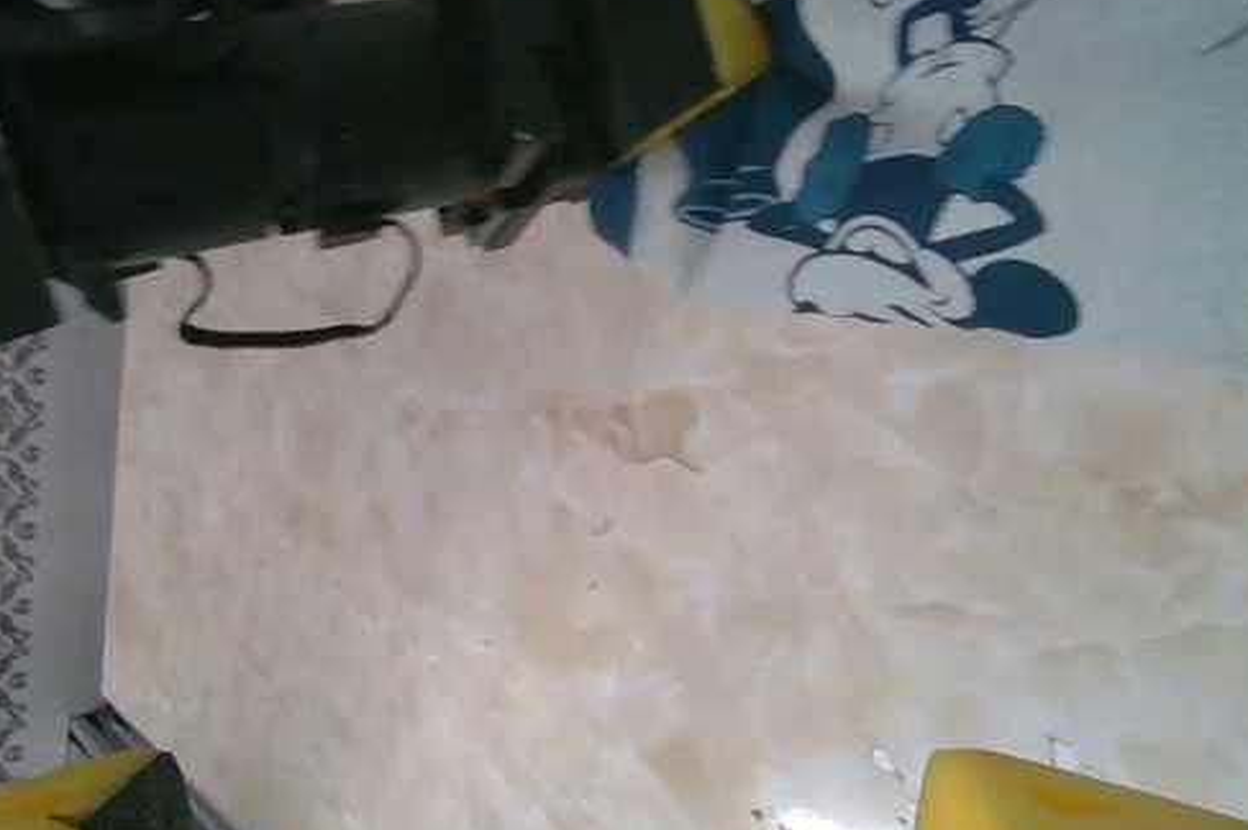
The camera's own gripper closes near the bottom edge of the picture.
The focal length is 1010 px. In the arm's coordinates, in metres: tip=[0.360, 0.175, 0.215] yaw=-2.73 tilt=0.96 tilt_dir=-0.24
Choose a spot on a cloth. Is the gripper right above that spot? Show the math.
Cloth: pixel (1062, 103)
Spot straight below the gripper: (1212, 616)
Offset right in the image ≈ -0.016 m
Offset up in the image ≈ 0.117 m
Image right, in the arm's axes = (cos(yaw), sin(yaw)) = (cos(-2.73), sin(-2.73)) = (-0.916, -0.400)
Image up, in the arm's axes = (-sin(yaw), cos(yaw)) = (0.400, -0.916)
Move = offset right × image right + offset up × image up = -0.016 × (-0.916, -0.400) + 0.117 × (0.400, -0.916) = (0.061, -0.101) m
New position = tip + move = (0.360, 0.175) + (0.061, -0.101) = (0.421, 0.074) m
Distance to move = √(0.061² + (-0.101)²) = 0.118 m
Lined up (within 0.02 m)? 0.118 ≥ 0.02, so no
